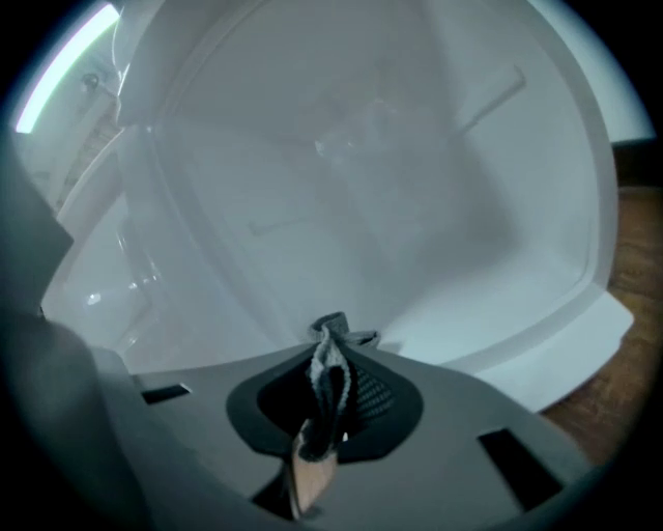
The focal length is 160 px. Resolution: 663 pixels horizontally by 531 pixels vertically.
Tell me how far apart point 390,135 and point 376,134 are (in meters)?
0.02

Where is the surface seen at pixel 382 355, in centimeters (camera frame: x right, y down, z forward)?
(2.8, 5.1, 7.8)

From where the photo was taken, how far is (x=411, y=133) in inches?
6.14

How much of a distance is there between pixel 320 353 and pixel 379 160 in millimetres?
227

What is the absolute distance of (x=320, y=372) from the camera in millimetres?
78

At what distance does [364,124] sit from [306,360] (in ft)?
0.86

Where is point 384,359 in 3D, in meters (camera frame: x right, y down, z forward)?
(0.028, 0.051, 0.073)

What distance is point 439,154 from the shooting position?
0.509 feet

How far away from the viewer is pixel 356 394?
79 millimetres

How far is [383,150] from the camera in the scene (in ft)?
0.58

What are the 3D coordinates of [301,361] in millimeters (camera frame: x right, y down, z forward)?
(-16, 52, 75)

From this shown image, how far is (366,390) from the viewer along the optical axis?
0.229 ft

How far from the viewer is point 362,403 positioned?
0.245 ft

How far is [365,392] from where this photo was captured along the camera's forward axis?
7.1 centimetres

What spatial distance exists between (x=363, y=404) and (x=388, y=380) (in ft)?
0.12

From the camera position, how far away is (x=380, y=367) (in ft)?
0.22
